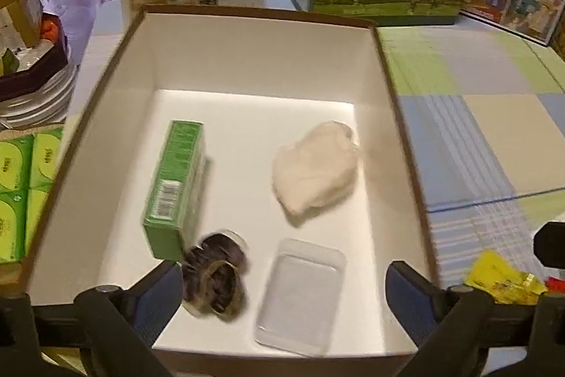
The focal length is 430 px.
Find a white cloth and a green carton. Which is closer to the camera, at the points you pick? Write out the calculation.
White cloth: at (317, 173), depth ≈ 36.5 cm
Green carton: at (175, 187), depth ≈ 32.1 cm
Depths: 32.1 < 36.5
Closer to the camera: green carton
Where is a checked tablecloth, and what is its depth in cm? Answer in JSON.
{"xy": [498, 98], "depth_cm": 53.2}
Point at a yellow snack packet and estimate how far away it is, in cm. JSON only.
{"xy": [504, 285], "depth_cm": 33.5}
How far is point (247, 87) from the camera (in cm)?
47.3
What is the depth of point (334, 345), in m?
0.30
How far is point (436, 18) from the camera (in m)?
0.63
